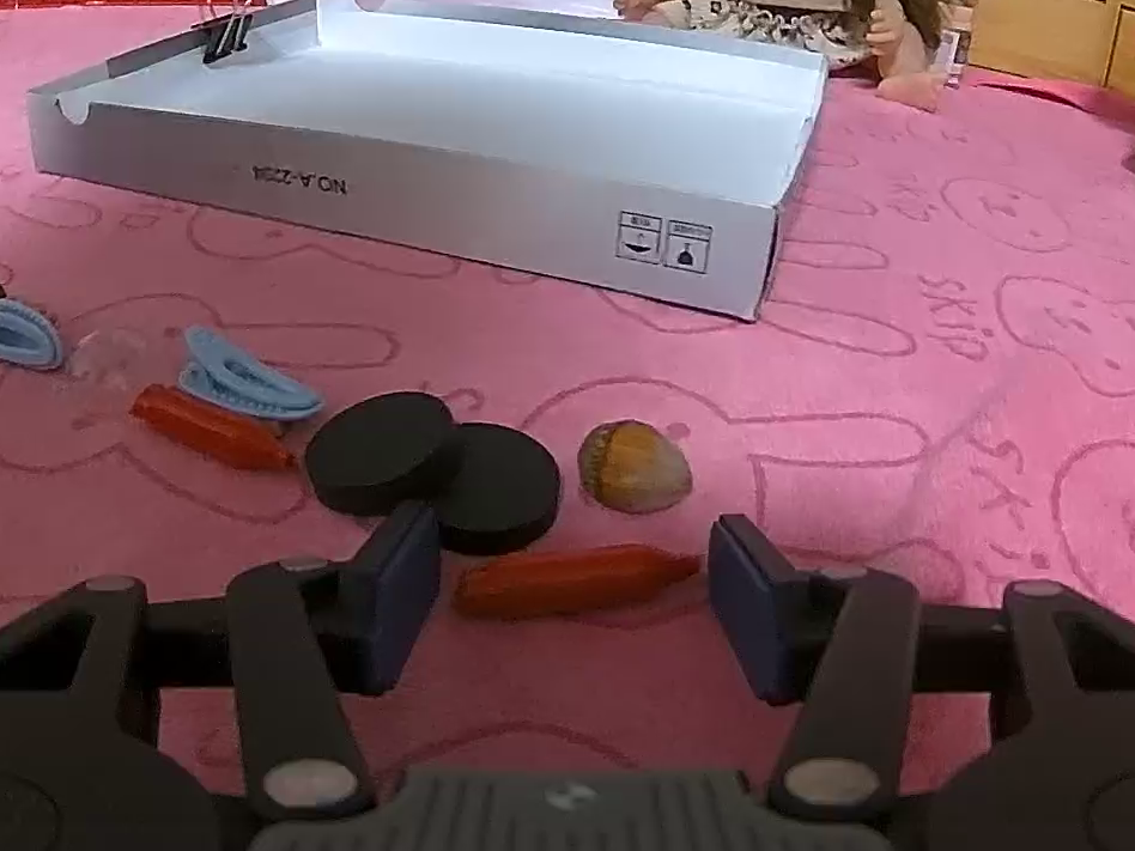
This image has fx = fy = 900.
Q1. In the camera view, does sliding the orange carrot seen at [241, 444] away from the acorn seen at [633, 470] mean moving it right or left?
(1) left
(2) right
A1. (1) left

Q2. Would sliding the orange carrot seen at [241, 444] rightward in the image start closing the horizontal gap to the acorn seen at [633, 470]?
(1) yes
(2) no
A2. (1) yes

